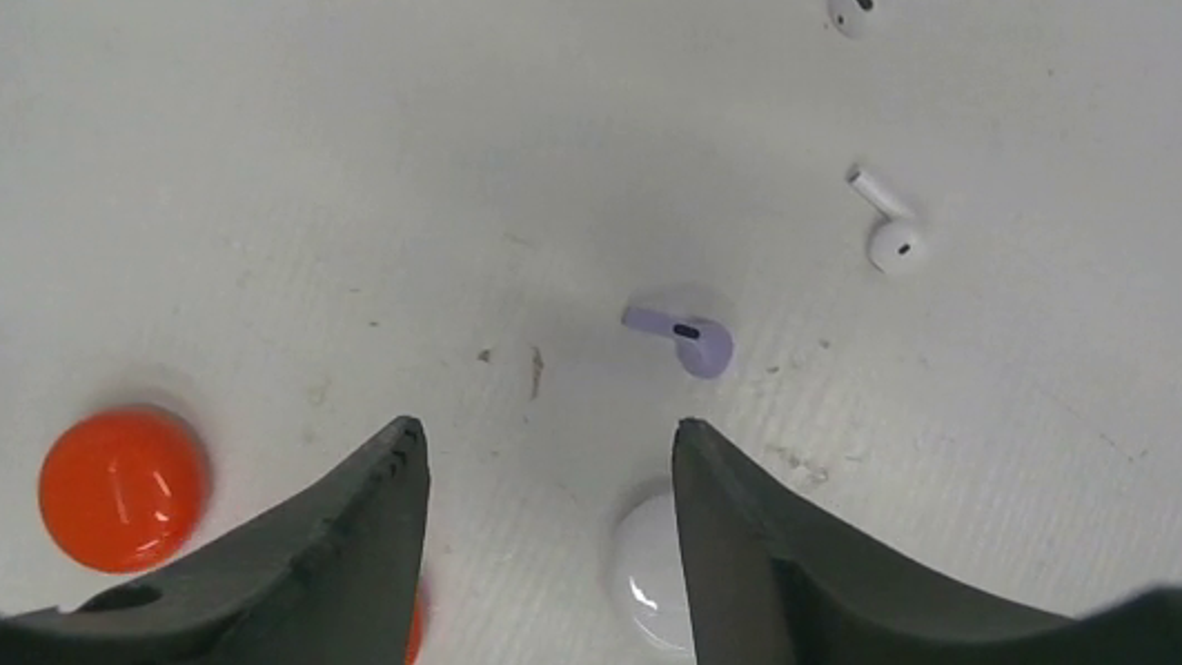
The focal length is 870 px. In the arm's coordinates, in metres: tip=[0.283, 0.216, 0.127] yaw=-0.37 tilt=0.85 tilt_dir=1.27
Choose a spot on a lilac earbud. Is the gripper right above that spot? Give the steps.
Lilac earbud: at (684, 334)
Where the gripper would land: (582, 380)
Offset right in the picture ≈ 0.029 m
Offset up in the picture ≈ 0.013 m
Picture right, in the arm's axes = (cos(yaw), sin(yaw)) = (cos(-0.37), sin(-0.37)) = (0.932, -0.362)
Picture up, in the arm's axes = (-sin(yaw), cos(yaw)) = (0.362, 0.932)
Move = offset right · picture right + offset up · picture up = 0.029 · (0.932, -0.362) + 0.013 · (0.362, 0.932) = (0.032, 0.002) m
New position = tip + move = (0.283, 0.216) + (0.032, 0.002) = (0.315, 0.218) m
Distance to move = √(0.032² + 0.002²) = 0.032 m
Lined up (within 0.02 m)? 0.032 ≥ 0.02, so no
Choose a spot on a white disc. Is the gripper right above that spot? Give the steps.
White disc: at (646, 572)
Where the gripper would land: (582, 380)
Offset right in the picture ≈ 0.020 m
Offset up in the picture ≈ -0.059 m
Picture right, in the arm's axes = (cos(yaw), sin(yaw)) = (cos(-0.37), sin(-0.37)) = (0.932, -0.362)
Picture up, in the arm's axes = (-sin(yaw), cos(yaw)) = (0.362, 0.932)
Move = offset right · picture right + offset up · picture up = 0.020 · (0.932, -0.362) + (-0.059) · (0.362, 0.932) = (-0.003, -0.062) m
New position = tip + move = (0.283, 0.216) + (-0.003, -0.062) = (0.280, 0.154) m
Distance to move = √((-0.003)² + (-0.062)²) = 0.062 m
Lined up (within 0.02 m)? 0.062 ≥ 0.02, so no
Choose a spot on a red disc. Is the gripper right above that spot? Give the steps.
Red disc: at (121, 485)
Where the gripper would land: (582, 380)
Offset right in the picture ≈ -0.134 m
Offset up in the picture ≈ -0.031 m
Picture right, in the arm's axes = (cos(yaw), sin(yaw)) = (cos(-0.37), sin(-0.37)) = (0.932, -0.362)
Picture up, in the arm's axes = (-sin(yaw), cos(yaw)) = (0.362, 0.932)
Move = offset right · picture right + offset up · picture up = -0.134 · (0.932, -0.362) + (-0.031) · (0.362, 0.932) = (-0.136, 0.020) m
New position = tip + move = (0.283, 0.216) + (-0.136, 0.020) = (0.147, 0.236) m
Distance to move = √((-0.136)² + 0.020²) = 0.137 m
Lined up (within 0.02 m)? 0.137 ≥ 0.02, so no
